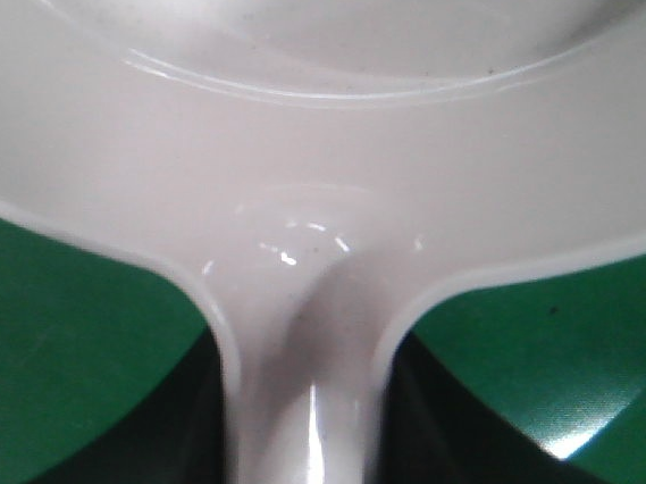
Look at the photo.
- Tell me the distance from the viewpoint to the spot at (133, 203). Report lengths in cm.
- Its depth is about 11.2 cm.
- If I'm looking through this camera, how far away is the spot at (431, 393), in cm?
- Somewhere near 8.4 cm.
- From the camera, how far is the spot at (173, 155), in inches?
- That's 4.5 in.
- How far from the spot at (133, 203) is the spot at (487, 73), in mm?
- Straight line: 77 mm.
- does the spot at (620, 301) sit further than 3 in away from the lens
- Yes.
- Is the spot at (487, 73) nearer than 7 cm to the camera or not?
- No.
